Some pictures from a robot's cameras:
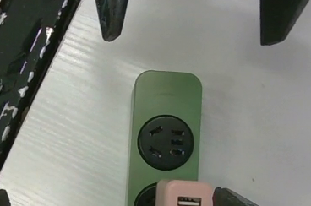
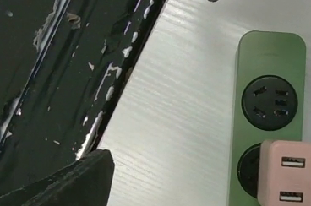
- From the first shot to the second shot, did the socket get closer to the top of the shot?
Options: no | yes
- yes
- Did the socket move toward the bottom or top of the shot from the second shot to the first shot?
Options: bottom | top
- bottom
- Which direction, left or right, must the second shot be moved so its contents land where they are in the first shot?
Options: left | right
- left
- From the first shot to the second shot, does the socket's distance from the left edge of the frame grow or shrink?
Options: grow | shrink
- grow
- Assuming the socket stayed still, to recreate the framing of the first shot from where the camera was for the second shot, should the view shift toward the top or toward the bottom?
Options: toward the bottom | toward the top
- toward the top
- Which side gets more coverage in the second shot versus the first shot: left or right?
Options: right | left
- left
